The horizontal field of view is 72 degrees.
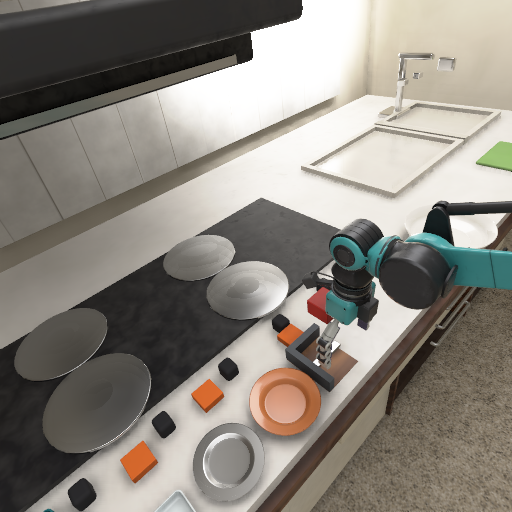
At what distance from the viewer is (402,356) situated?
0.827 meters

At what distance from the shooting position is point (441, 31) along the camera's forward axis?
2.233 m

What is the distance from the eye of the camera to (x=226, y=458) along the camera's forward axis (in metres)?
0.649

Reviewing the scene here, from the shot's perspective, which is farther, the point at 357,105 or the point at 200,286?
the point at 357,105

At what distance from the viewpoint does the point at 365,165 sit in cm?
149.6

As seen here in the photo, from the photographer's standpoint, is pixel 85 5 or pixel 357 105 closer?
pixel 85 5

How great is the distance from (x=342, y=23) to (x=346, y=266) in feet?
7.871

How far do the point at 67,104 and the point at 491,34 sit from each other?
242.8 cm

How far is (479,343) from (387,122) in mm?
1224

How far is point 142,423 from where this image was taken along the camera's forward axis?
72.8 cm

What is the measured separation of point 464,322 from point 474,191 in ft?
3.216

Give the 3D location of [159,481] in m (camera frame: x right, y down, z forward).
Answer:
(-0.174, 0.406, 0.638)

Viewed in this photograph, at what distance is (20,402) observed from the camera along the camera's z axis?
2.583 feet

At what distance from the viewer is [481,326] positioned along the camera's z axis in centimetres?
190.2

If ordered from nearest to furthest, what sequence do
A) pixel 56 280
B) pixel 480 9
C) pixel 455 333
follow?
pixel 56 280 < pixel 455 333 < pixel 480 9

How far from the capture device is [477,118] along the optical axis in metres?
1.738

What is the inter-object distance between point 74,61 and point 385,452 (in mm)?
1674

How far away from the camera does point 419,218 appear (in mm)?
1116

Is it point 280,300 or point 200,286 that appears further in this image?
point 200,286

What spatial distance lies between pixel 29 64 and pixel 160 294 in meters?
0.624

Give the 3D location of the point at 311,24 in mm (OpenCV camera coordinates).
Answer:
(324, -1352, 2070)

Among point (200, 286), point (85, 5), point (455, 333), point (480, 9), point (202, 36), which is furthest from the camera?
point (480, 9)

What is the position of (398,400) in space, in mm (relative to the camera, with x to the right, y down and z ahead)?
(661, 670, 1644)
